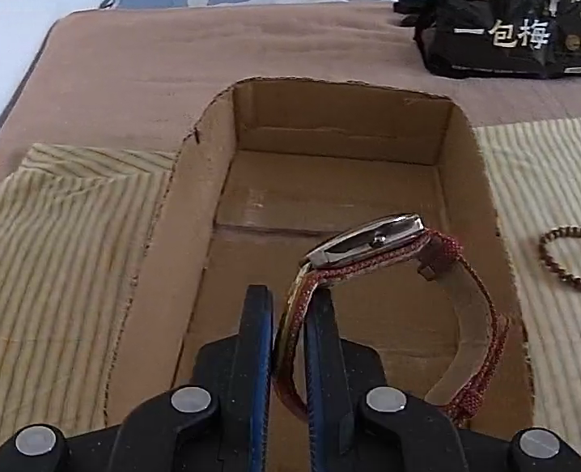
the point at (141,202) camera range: 34.1 cm
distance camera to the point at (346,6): 56.4 cm
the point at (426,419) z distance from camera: 7.4 cm
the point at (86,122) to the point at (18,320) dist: 20.6 cm
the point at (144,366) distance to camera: 22.1 cm
